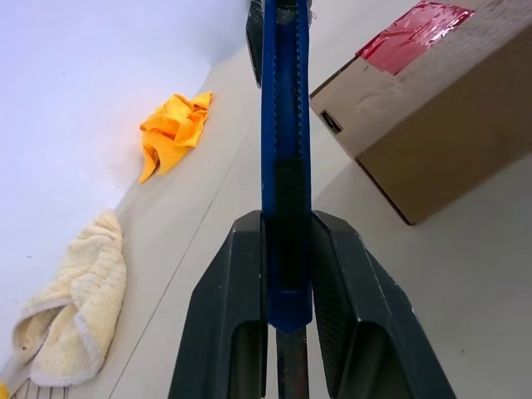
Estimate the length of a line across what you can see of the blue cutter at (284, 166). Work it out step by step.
True size ≈ 1.4 cm
Edges: (261, 166), (310, 166)
Size in pixels = 310 - 261 = 49 px
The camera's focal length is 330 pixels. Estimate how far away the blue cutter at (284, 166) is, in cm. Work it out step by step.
Depth = focal length · true size / size in pixels = 330 · 1.4 / 49 = 9.4 cm
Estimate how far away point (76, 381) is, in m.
0.325
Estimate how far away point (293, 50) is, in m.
0.097
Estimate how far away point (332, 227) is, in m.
0.080
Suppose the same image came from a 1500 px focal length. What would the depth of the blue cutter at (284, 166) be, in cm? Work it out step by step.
Depth = focal length · true size / size in pixels = 1500 · 1.4 / 49 = 42.9 cm
